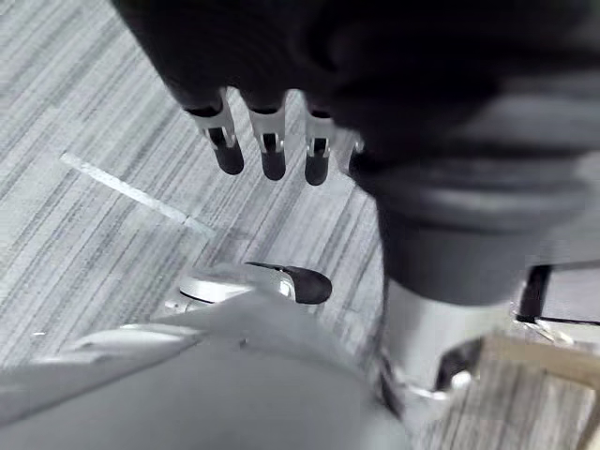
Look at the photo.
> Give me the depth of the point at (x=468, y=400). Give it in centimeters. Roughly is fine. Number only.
56
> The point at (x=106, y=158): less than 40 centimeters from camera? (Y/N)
N
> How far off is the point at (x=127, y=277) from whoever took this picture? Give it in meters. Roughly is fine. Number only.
0.50
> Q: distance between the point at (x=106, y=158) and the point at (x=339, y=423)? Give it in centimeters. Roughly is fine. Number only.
61
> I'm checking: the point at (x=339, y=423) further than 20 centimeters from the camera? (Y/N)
N
